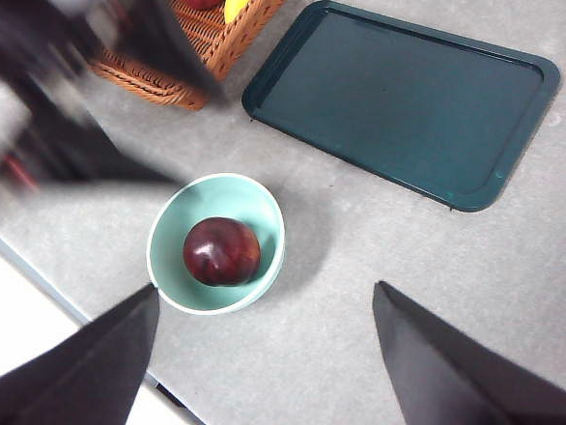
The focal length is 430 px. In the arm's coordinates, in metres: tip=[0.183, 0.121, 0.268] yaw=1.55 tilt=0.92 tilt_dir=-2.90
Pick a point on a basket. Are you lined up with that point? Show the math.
Basket: at (232, 46)
Where the gripper would land, going straight down: (368, 384)
Error right in the picture ≈ -0.103 m
Error up in the picture ≈ 0.329 m
Picture right, in the arm's axes = (cos(yaw), sin(yaw)) = (cos(1.55), sin(1.55)) = (0.021, 1.000)
Picture up, in the arm's axes = (-sin(yaw), cos(yaw)) = (-1.000, 0.021)
Move = error right · picture right + error up · picture up = -0.103 · (0.021, 1.000) + 0.329 · (-1.000, 0.021) = (-0.331, -0.096) m
Target = tip + move = (0.183, 0.121) + (-0.331, -0.096) = (-0.148, 0.025) m
Distance to move = √((-0.331)² + (-0.096)²) = 0.345 m
Lined up (within 0.02 m)? 0.345 ≥ 0.02, so no
